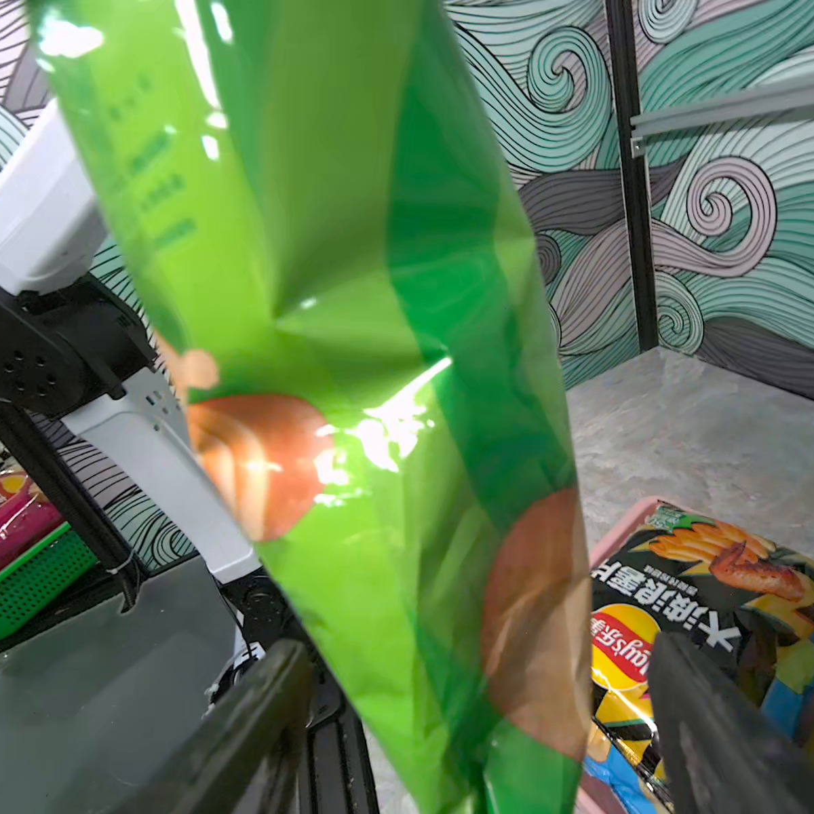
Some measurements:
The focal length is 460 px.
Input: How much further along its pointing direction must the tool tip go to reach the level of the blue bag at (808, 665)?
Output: Close to 157 mm.
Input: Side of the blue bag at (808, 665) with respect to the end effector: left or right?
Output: Right, as far as I can tell.
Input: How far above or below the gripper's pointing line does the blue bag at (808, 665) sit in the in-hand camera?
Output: Around 221 mm down, I think.
